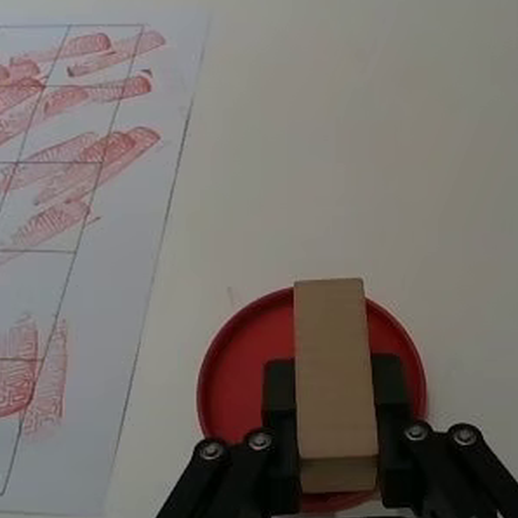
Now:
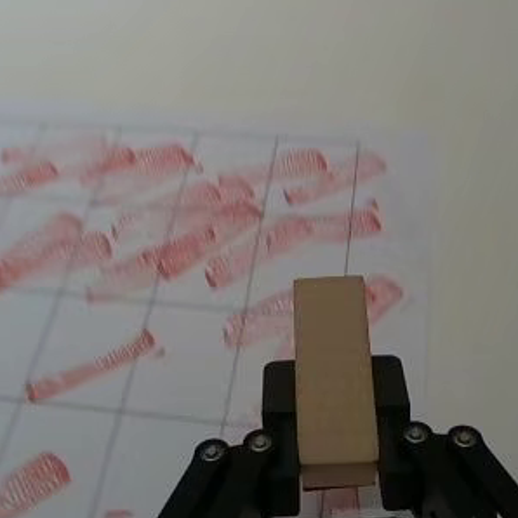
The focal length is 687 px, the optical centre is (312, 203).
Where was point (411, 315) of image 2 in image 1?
[166, 155]
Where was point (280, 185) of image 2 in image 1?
[65, 62]
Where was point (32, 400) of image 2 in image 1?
out of view
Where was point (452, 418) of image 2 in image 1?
[190, 232]
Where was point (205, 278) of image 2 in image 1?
out of view
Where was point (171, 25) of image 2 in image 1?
out of view
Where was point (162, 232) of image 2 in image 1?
out of view
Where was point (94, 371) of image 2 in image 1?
out of view
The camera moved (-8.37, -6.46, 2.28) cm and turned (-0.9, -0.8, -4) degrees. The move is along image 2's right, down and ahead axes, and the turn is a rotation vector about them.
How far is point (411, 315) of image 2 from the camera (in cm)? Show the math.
Same point in image 1: (166, 155)
Lens distortion: small
Without the rotation = (166, 155) rotated by (0.9, 0.8, 4) degrees = (180, 135)
Disparity in x = 180 - 411 = -231 px
Pixels from centre = 180 - 312 = -132 px
Depth = (focal length · move right - pixels from centre · move ahead) / disparity = (687 · (-8.37) - (-132) · 2.28) / (-231) = (-5750.19 - (-300.96)) / (-231) = -5449.23 / (-231) = 23.6 cm
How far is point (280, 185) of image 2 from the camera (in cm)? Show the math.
Same point in image 1: (65, 62)
Lens distortion: small
Without the rotation = (65, 62) rotated by (0.9, 0.8, 4) degrees = (86, 35)
Disparity in x = 86 - 280 = -194 px
Pixels from centre = 86 - 312 = -226 px
Depth = (focal length · move right - pixels from centre · move ahead) / disparity = (687 · (-8.37) - (-226) · 2.28) / (-194) = (-5750.19 - (-515.28)) / (-194) = -5234.91 / (-194) = 27.0 cm
